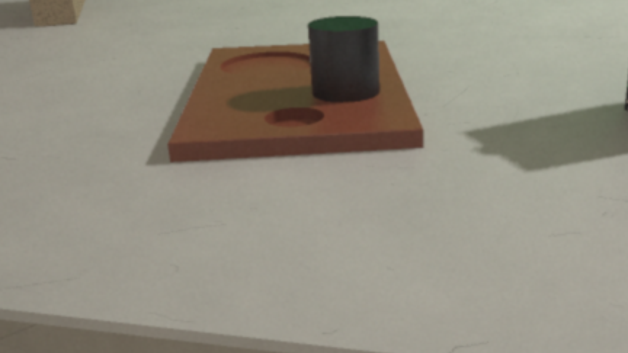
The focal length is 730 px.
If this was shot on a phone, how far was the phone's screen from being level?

around 66°

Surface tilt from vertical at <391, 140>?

around 0°

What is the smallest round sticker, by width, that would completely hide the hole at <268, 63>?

around 0.052 m

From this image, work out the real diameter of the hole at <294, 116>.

around 0.026 m

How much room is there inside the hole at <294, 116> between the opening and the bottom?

around 0.006 m

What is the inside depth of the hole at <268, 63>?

around 0.003 m

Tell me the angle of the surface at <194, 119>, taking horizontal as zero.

around 0°

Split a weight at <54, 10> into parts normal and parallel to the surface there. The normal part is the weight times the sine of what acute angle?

around 0°

